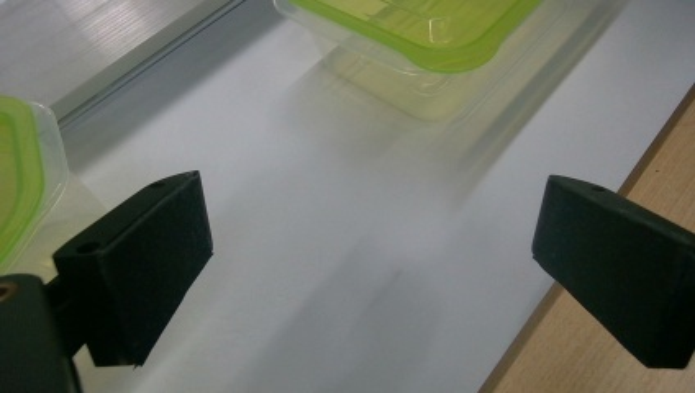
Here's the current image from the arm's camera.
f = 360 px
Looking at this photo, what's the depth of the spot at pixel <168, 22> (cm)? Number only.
22.0
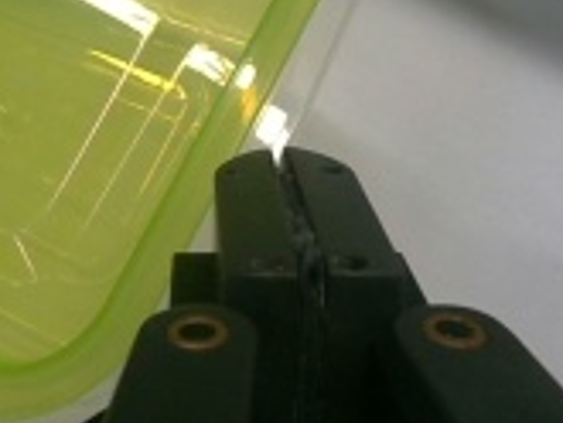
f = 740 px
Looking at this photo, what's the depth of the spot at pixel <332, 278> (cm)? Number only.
7.9
